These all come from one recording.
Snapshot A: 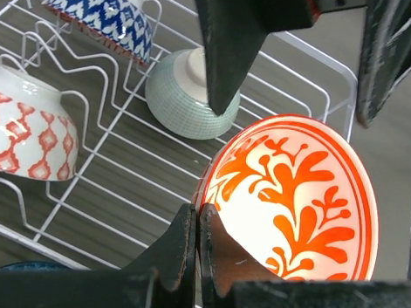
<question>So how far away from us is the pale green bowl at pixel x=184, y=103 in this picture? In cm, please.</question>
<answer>35.6 centimetres</answer>
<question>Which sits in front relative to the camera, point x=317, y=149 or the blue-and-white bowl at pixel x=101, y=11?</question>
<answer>point x=317, y=149</answer>
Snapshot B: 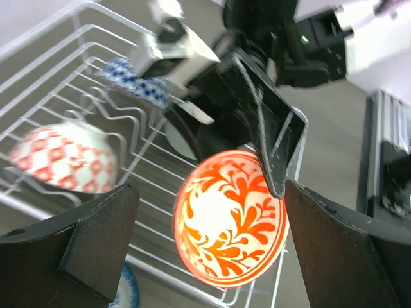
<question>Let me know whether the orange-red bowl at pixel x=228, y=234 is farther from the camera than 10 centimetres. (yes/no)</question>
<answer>yes</answer>
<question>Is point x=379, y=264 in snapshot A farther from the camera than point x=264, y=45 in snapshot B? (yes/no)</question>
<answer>yes</answer>
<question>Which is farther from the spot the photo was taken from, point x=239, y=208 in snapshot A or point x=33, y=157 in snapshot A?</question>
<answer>point x=33, y=157 in snapshot A</answer>
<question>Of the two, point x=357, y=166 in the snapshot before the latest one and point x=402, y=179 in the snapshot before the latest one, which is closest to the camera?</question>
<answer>point x=357, y=166 in the snapshot before the latest one</answer>
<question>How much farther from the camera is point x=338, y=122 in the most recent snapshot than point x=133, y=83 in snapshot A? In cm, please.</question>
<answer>22.1 centimetres</answer>
